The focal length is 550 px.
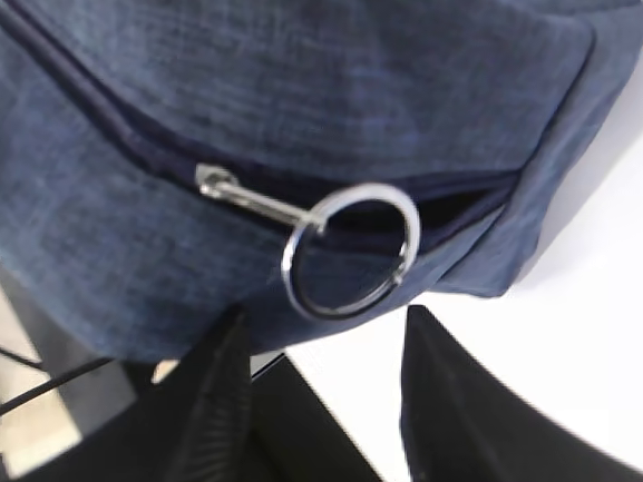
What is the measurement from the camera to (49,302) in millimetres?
126

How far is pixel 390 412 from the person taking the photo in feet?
0.99

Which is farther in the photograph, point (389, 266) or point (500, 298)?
point (500, 298)

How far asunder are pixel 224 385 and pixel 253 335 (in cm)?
3.6

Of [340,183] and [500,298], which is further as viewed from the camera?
[500,298]

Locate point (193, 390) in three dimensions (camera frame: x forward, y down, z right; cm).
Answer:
(8.4, 2.3, -1.9)

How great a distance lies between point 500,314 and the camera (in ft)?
0.85

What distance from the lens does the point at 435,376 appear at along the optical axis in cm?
8.9

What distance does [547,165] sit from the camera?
0.555 ft

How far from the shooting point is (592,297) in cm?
23.2

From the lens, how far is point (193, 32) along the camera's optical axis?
0.307 feet

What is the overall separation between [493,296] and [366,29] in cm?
17.8

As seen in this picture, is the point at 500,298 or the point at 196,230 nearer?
the point at 196,230

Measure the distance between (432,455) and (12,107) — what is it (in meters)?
0.13

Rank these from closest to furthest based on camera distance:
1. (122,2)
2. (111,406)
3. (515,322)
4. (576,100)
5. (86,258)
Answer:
(122,2) → (86,258) → (576,100) → (515,322) → (111,406)

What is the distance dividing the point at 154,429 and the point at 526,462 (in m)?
0.05

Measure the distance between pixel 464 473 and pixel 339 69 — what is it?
0.07m

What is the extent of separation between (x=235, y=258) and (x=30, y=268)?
0.05 metres

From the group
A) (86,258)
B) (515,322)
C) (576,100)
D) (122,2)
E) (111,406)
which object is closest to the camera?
(122,2)

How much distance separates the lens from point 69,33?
117 millimetres

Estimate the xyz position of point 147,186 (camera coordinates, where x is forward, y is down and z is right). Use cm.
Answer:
(10.9, -1.1, -3.5)

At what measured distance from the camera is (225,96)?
97mm

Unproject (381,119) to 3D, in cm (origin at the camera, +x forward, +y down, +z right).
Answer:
(10.6, -2.4, 1.2)
